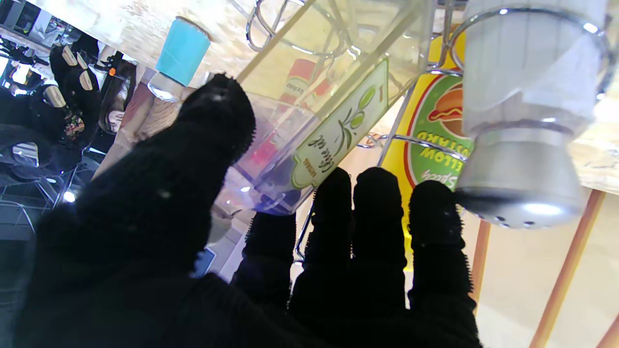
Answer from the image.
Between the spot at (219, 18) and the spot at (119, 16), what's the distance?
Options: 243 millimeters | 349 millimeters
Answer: 243 millimeters
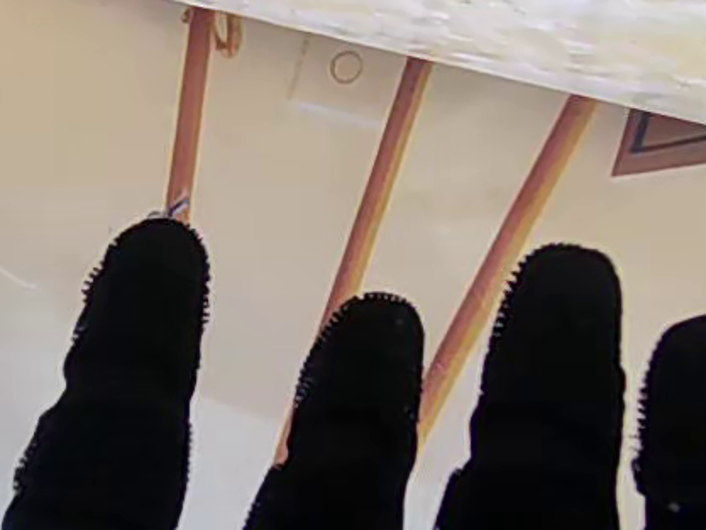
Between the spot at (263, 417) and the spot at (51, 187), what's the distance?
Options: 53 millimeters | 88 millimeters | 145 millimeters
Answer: 145 millimeters
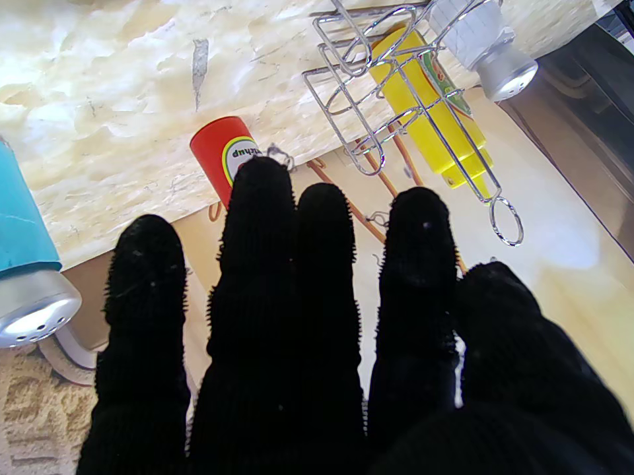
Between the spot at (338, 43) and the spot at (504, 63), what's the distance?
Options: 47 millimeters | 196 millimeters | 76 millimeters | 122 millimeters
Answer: 122 millimeters
